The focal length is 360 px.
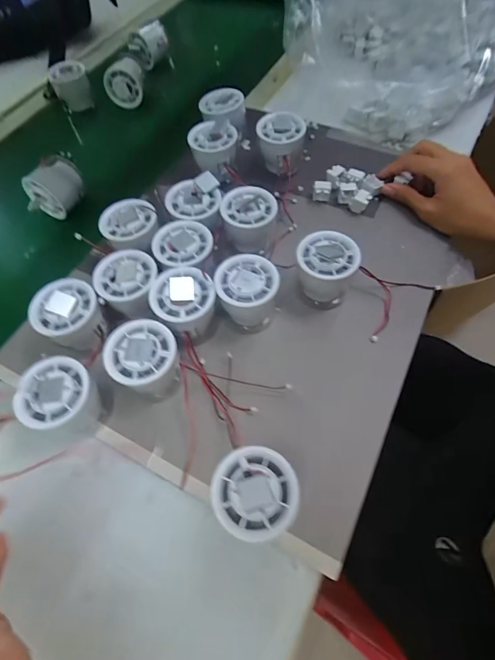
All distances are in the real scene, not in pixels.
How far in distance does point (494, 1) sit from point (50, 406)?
719 mm

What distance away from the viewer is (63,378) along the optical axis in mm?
280

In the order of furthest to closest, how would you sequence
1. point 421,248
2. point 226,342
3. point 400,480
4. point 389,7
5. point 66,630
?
point 389,7
point 400,480
point 421,248
point 226,342
point 66,630

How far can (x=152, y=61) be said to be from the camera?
64.9 cm

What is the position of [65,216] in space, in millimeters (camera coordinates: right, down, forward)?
(-236, -147, 460)

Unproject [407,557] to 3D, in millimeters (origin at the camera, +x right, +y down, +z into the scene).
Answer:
(188, 269, 420)

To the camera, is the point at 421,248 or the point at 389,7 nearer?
the point at 421,248

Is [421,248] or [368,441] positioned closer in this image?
[368,441]

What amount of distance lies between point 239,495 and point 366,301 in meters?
0.231

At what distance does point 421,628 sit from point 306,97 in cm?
68.8

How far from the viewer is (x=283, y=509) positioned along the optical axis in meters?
0.234

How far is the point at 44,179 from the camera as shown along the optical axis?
0.427 m

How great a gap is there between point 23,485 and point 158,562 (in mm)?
130

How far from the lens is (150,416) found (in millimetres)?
328

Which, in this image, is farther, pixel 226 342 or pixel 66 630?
pixel 226 342

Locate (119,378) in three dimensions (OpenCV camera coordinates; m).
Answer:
(-0.103, 0.039, 0.285)

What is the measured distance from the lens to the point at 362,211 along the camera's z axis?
1.372ft

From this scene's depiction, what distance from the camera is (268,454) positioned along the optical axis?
25.0cm

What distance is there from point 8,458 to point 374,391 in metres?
0.325

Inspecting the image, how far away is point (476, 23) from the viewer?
475 mm

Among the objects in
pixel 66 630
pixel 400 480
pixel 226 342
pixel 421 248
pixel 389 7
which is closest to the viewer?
pixel 66 630

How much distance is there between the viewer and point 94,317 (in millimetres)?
320

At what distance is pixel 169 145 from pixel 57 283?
1.555 feet
